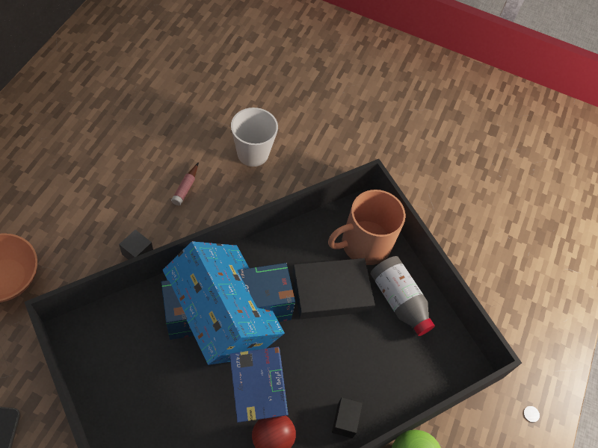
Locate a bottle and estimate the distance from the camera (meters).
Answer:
[403,294], 1.021 meters

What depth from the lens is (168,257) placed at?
3.355ft

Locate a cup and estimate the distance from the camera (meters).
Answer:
(253,132), 1.185 meters

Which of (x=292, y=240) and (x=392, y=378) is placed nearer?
(x=392, y=378)

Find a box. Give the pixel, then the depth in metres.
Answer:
[259, 384], 0.893 metres

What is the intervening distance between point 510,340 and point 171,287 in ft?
1.777

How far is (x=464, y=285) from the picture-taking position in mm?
1015

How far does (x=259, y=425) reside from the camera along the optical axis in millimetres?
902

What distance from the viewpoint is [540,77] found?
1.331m

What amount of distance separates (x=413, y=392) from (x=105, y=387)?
1.500 feet

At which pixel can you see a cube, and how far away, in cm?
[134,245], 103.9 cm

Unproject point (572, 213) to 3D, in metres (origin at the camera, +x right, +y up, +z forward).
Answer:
(0.496, 0.018, 1.193)

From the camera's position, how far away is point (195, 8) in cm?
136.1

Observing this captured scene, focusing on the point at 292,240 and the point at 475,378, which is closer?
the point at 475,378

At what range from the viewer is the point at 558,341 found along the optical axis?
41.92 inches

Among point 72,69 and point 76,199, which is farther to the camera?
point 72,69

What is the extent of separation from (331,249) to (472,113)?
42.6 centimetres

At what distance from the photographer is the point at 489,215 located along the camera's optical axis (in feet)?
3.853

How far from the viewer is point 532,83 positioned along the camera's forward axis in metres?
1.346

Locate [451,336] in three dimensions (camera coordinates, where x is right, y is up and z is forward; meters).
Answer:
(0.242, -0.179, 1.048)

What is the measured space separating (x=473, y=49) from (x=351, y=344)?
688 mm
